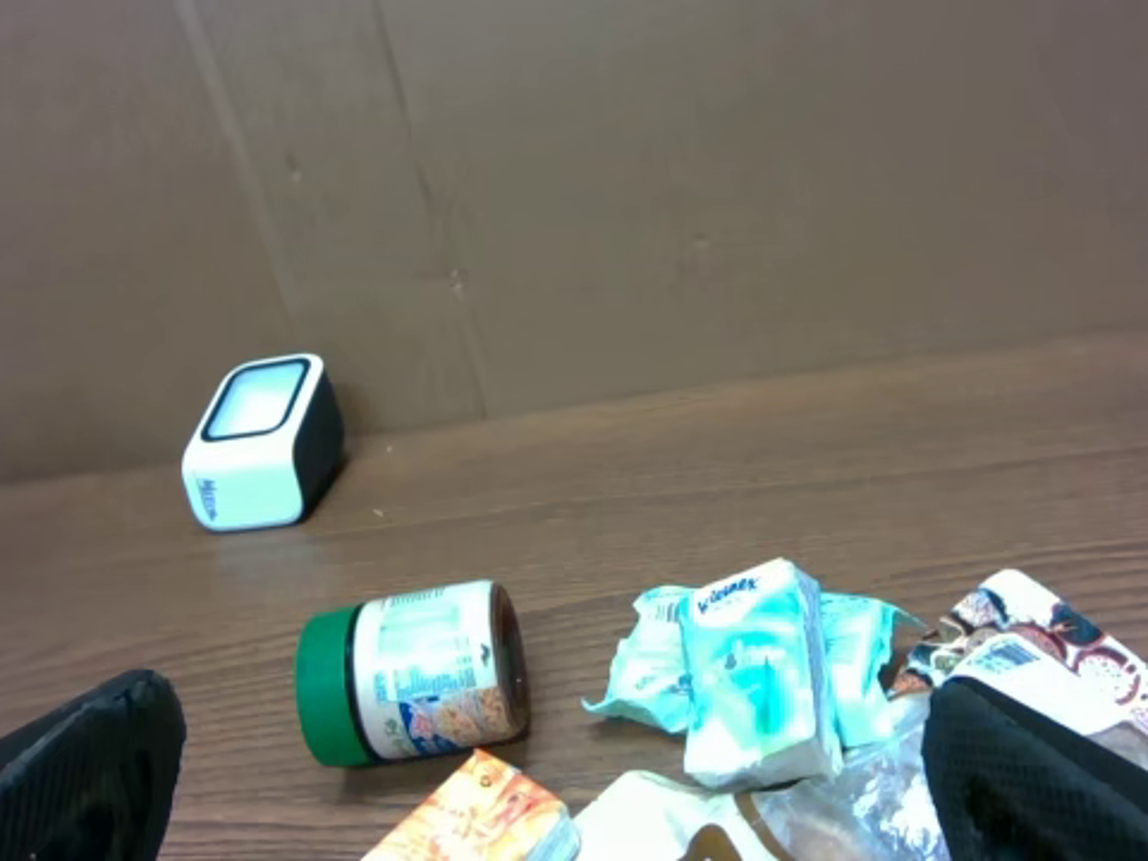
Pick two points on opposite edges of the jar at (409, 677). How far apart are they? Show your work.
Actual size ≈ 6.3 cm
Endpoints: (396, 596), (423, 754)
Size in the image = sqrt((423 - 396)^2 + (754 - 596)^2) = 160 px
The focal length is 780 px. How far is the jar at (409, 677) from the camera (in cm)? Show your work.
Depth = focal length * actual size / size in the image = 780 * 6.3 / 160 = 30.7 cm
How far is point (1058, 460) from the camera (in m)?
0.432
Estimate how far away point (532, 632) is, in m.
0.397
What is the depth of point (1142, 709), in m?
0.253
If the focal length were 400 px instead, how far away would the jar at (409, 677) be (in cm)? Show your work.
Depth = focal length * actual size / size in the image = 400 * 6.3 / 160 = 15.8 cm
